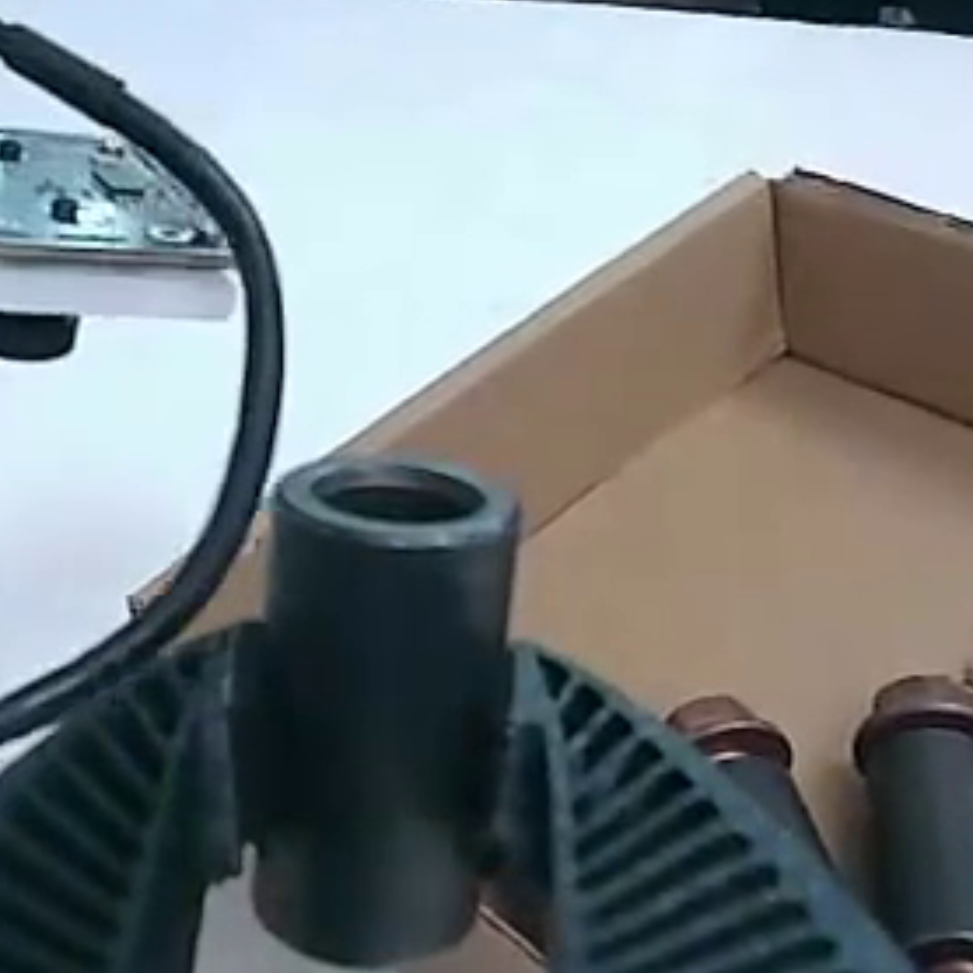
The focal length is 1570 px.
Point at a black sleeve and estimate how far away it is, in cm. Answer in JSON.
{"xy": [390, 586], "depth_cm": 11.7}
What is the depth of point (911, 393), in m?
0.328
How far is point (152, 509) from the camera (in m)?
0.355
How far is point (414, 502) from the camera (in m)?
0.131
